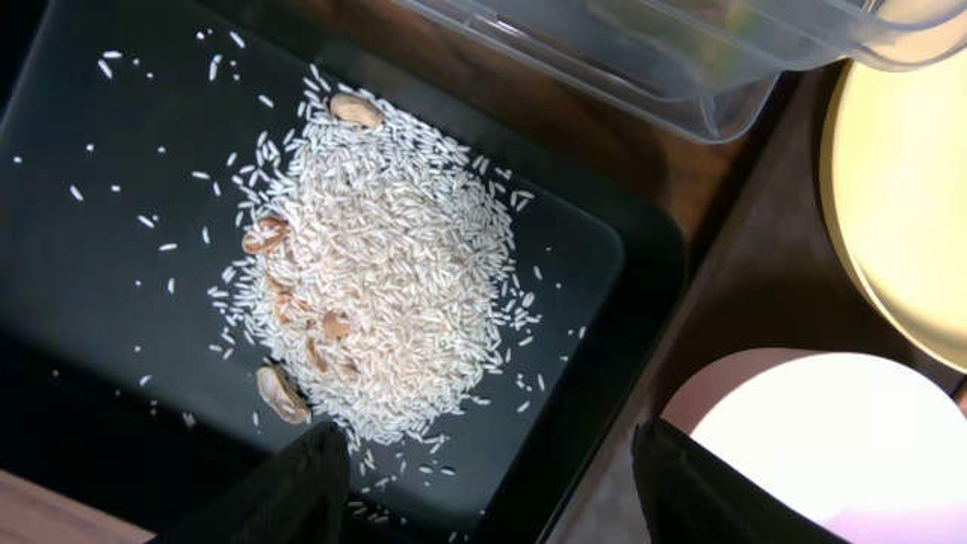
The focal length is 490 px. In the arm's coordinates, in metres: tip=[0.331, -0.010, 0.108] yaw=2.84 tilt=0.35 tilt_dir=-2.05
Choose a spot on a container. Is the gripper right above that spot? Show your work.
Container: at (680, 59)
Going straight down, the gripper lands at: (468, 324)
Error right in the image ≈ 0.079 m
Error up in the image ≈ 0.104 m
Image right, in the arm's axes = (cos(yaw), sin(yaw)) = (cos(2.84), sin(2.84)) = (-0.955, 0.297)
Image up, in the arm's axes = (-sin(yaw), cos(yaw)) = (-0.297, -0.955)
Move = error right × image right + error up × image up = 0.079 × (-0.955, 0.297) + 0.104 × (-0.297, -0.955) = (-0.106, -0.076) m
Target = tip + move = (0.331, -0.010) + (-0.106, -0.076) = (0.225, -0.086) m
Distance to move = √((-0.106)² + (-0.076)²) = 0.130 m
Lined up (within 0.02 m)? 0.130 ≥ 0.02, so no
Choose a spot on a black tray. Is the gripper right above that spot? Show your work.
Black tray: at (118, 455)
Going straight down, the gripper lands at: (468, 324)
Error right in the image ≈ -0.139 m
Error up in the image ≈ -0.051 m
Image right, in the arm's axes = (cos(yaw), sin(yaw)) = (cos(2.84), sin(2.84)) = (-0.955, 0.297)
Image up, in the arm's axes = (-sin(yaw), cos(yaw)) = (-0.297, -0.955)
Move = error right × image right + error up × image up = -0.139 × (-0.955, 0.297) + (-0.051) × (-0.297, -0.955) = (0.148, 0.007) m
Target = tip + move = (0.331, -0.010) + (0.148, 0.007) = (0.479, -0.003) m
Distance to move = √(0.148² + 0.007²) = 0.148 m
Lined up (within 0.02 m)? 0.148 ≥ 0.02, so no
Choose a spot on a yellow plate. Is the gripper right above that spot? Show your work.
Yellow plate: at (895, 133)
Going straight down, the gripper lands at: (468, 324)
Error right in the image ≈ 0.176 m
Error up in the image ≈ 0.081 m
Image right, in the arm's axes = (cos(yaw), sin(yaw)) = (cos(2.84), sin(2.84)) = (-0.955, 0.297)
Image up, in the arm's axes = (-sin(yaw), cos(yaw)) = (-0.297, -0.955)
Move = error right × image right + error up × image up = 0.176 × (-0.955, 0.297) + 0.081 × (-0.297, -0.955) = (-0.192, -0.025) m
Target = tip + move = (0.331, -0.010) + (-0.192, -0.025) = (0.139, -0.035) m
Distance to move = √((-0.192)² + (-0.025)²) = 0.194 m
Lined up (within 0.02 m)? 0.194 ≥ 0.02, so no
